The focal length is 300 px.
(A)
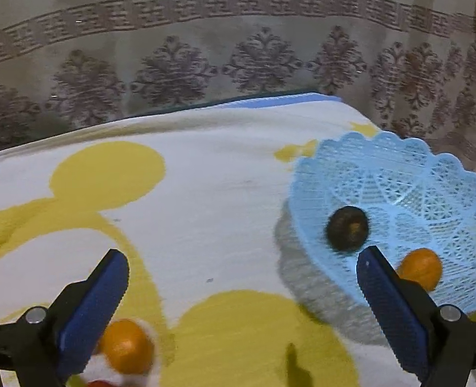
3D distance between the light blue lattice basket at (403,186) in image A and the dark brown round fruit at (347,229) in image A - 110 mm
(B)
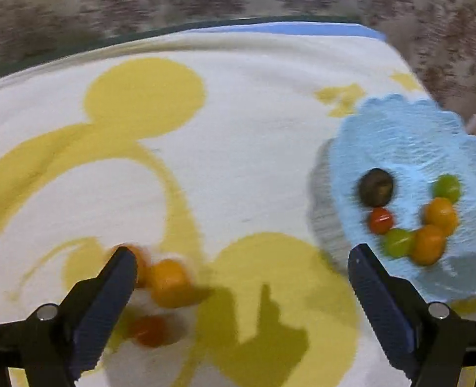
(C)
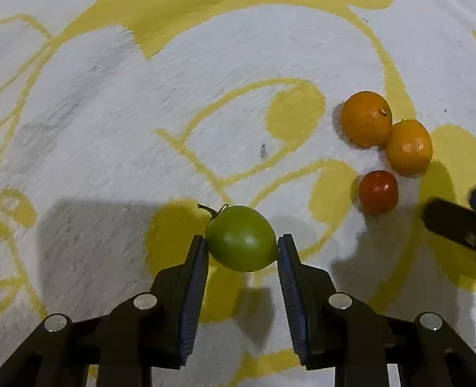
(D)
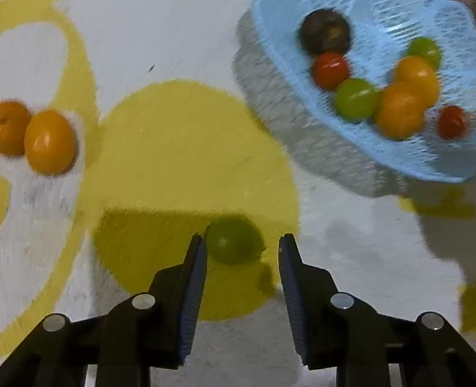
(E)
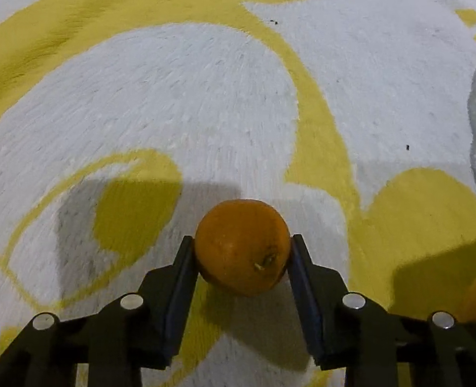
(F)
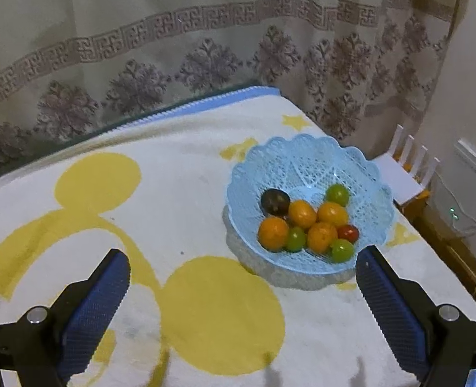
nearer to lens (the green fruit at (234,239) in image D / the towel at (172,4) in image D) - The green fruit
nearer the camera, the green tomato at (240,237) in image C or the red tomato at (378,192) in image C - The green tomato
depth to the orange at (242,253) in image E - 105 mm
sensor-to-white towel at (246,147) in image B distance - 310 mm
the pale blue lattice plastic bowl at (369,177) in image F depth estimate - 394 mm
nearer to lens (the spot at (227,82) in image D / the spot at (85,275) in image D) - The spot at (85,275) in image D
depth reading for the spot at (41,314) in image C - 148 mm
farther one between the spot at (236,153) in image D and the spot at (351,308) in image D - The spot at (236,153) in image D
